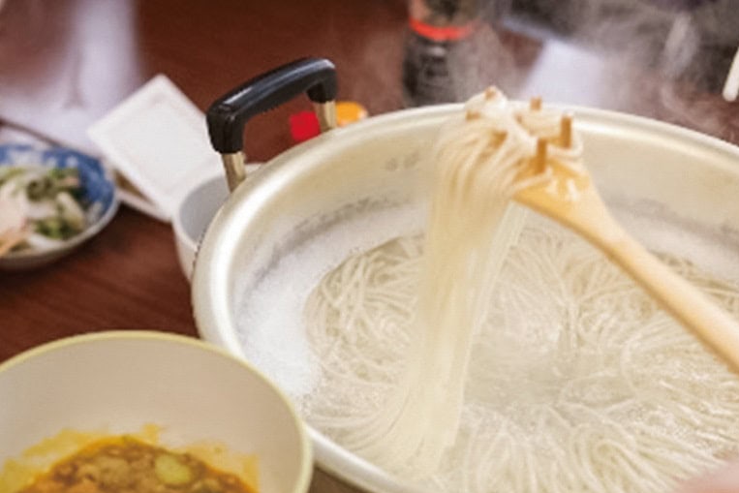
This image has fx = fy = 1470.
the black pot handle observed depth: 36.0 inches
